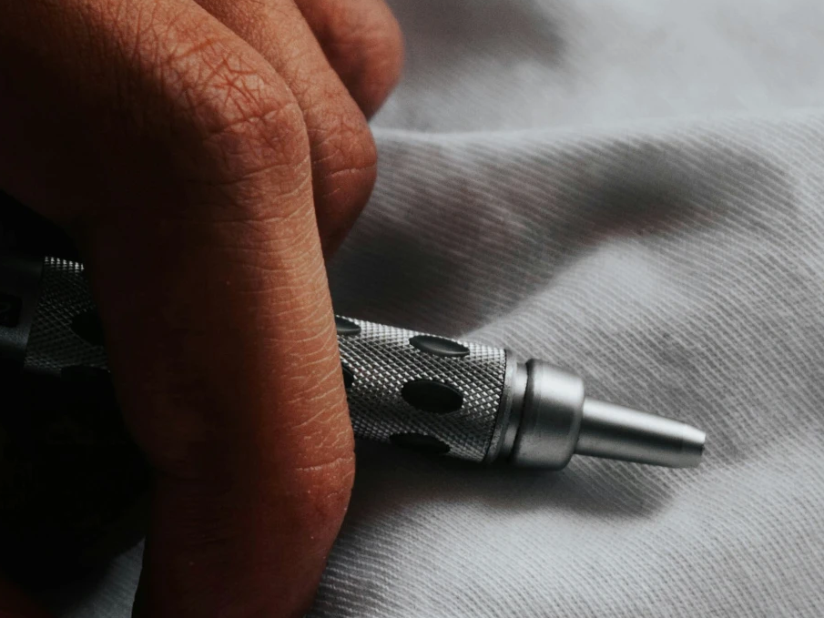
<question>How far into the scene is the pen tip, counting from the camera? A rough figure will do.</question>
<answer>18 centimetres</answer>
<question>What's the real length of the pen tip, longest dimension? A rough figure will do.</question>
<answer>1 centimetre</answer>
